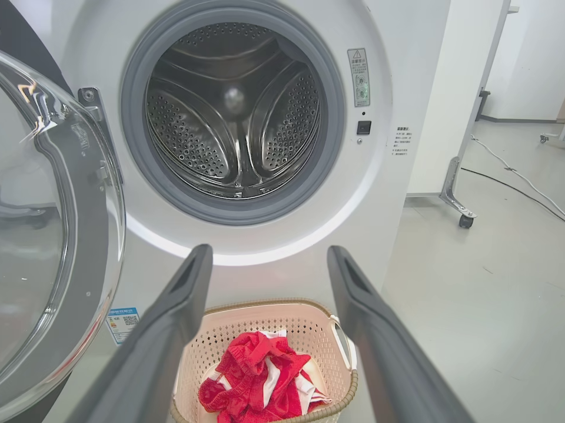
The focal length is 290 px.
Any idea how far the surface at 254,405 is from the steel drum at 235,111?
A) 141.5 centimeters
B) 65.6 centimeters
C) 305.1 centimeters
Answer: B
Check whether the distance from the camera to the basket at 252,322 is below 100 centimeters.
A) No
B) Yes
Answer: B
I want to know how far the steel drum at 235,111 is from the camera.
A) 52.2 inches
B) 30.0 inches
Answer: B
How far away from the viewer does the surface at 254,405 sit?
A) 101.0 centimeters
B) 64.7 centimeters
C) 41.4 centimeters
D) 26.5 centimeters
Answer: C
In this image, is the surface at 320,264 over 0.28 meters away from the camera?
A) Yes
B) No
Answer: A
